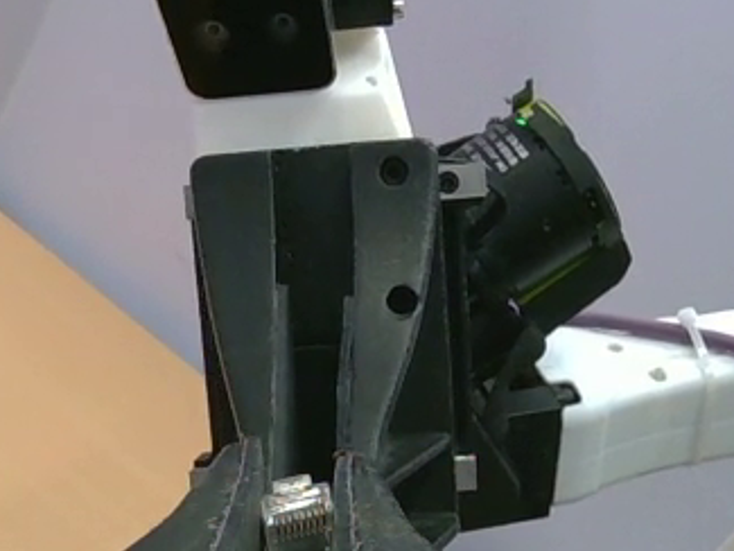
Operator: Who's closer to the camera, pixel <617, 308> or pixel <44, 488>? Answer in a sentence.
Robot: That's pixel <44, 488>.
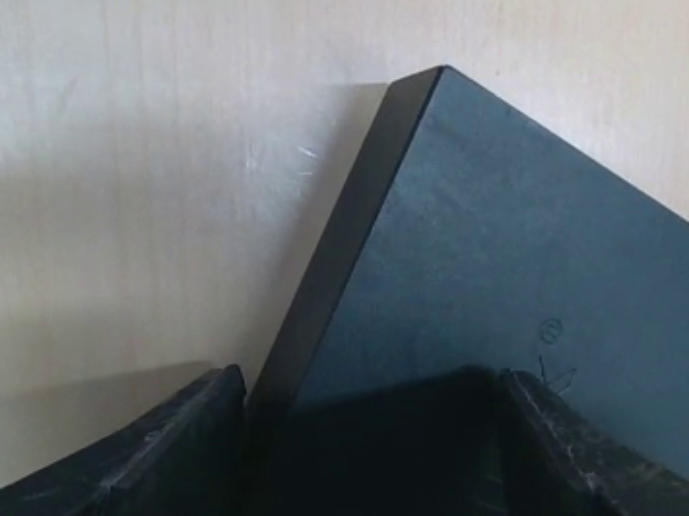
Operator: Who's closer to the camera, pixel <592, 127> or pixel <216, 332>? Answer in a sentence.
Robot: That's pixel <216, 332>.
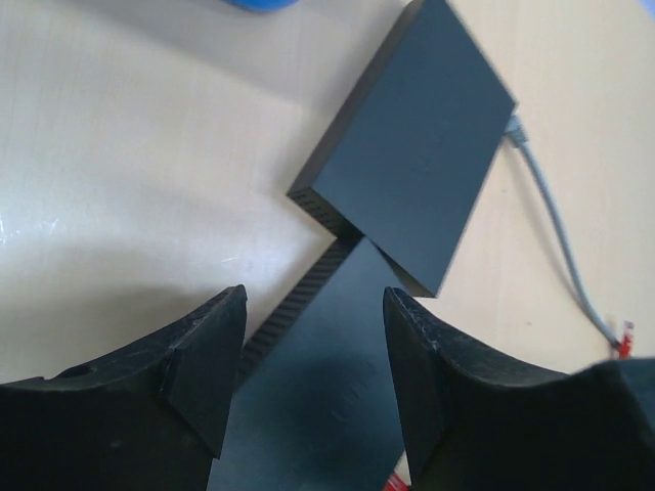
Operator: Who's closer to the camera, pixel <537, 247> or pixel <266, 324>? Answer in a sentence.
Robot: That's pixel <266, 324>.
